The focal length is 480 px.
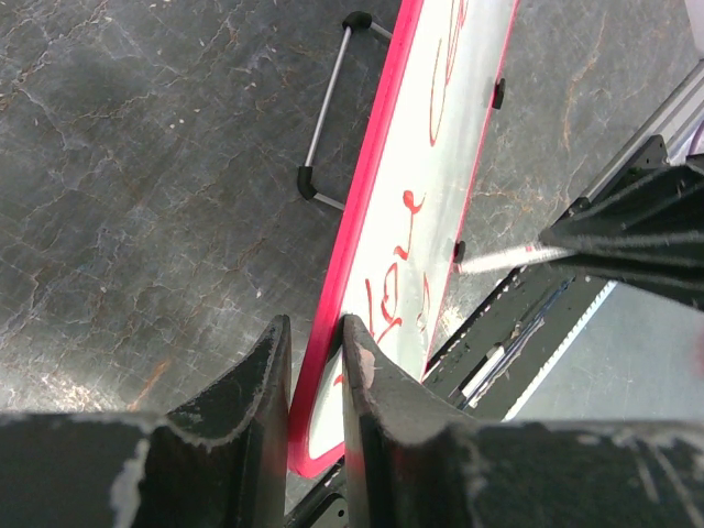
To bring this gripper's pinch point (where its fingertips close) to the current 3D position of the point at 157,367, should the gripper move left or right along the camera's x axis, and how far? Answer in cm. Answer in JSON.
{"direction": "left", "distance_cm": 12.0}

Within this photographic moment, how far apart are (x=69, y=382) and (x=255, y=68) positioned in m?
0.245

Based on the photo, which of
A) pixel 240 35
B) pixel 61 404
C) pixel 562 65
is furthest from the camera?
pixel 562 65

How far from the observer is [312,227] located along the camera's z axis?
37.2cm

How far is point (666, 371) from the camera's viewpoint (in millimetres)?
714

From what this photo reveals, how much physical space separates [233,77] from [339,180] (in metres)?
0.111

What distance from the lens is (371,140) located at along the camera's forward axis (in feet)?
0.474

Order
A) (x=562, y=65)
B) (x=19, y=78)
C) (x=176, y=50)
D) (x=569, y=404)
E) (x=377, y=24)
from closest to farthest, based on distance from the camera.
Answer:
(x=19, y=78), (x=176, y=50), (x=377, y=24), (x=562, y=65), (x=569, y=404)

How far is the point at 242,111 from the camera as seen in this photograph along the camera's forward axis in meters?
0.334

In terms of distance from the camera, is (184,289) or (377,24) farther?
(377,24)

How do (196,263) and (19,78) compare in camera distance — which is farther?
(196,263)

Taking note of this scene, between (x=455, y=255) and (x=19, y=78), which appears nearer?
(x=19, y=78)

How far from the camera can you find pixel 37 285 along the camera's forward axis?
0.886 ft

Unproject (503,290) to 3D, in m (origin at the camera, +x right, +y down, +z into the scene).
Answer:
(0.157, 0.028, 0.506)

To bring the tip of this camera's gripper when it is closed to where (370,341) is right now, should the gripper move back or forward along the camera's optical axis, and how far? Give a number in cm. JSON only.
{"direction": "back", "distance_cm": 2.9}

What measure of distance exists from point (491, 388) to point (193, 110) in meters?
0.389

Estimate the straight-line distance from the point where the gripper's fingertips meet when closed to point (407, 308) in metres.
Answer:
0.116

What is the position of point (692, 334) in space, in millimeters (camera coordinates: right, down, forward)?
(519, 109, 755)

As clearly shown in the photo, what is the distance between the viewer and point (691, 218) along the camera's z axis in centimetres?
24.5

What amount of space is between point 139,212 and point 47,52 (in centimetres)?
10.5

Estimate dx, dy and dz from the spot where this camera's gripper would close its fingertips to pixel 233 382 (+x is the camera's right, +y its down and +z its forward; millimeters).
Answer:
(-12, 4, -57)

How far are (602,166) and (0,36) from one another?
23.85 inches

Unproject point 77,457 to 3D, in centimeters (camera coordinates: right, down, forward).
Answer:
(-1.9, 1.4, 3.2)

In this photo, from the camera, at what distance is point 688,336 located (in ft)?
2.449

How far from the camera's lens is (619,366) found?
644 millimetres

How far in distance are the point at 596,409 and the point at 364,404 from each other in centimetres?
63.9

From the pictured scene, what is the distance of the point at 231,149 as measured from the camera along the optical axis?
33.2cm
